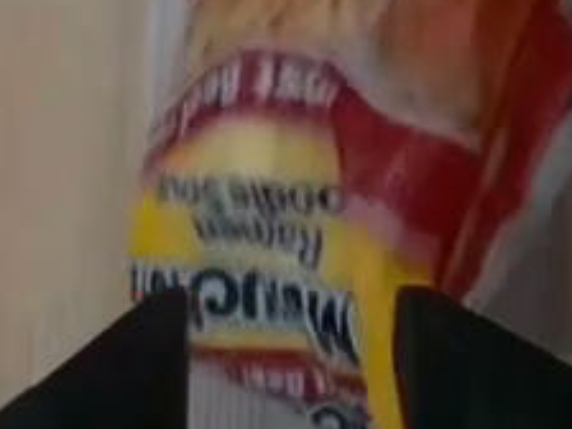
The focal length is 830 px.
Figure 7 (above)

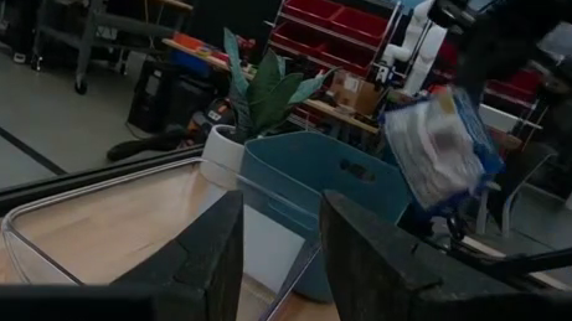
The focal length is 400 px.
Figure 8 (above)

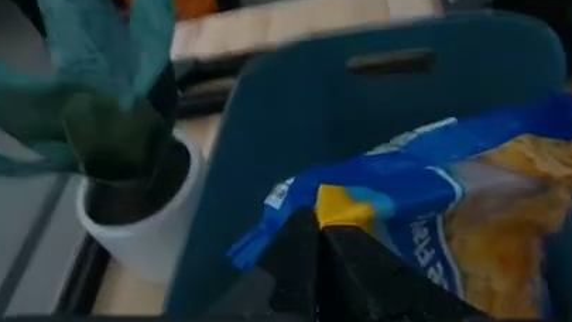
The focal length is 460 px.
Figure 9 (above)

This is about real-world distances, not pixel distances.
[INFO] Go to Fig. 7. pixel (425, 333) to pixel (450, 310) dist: 5 millimeters
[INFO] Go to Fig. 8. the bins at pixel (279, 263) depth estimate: 408 millimeters
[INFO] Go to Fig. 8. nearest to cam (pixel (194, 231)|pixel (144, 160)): pixel (194, 231)
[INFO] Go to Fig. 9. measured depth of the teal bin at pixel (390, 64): 301 millimeters
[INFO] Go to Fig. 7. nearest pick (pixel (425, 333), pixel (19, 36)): pixel (425, 333)
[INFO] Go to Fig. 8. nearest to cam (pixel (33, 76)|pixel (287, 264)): pixel (287, 264)
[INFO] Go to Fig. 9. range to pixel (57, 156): 246 millimeters
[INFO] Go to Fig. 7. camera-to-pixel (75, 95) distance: 256 millimeters
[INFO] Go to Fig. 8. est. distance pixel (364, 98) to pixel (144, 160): 2351 millimeters
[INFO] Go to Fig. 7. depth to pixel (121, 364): 80 millimeters
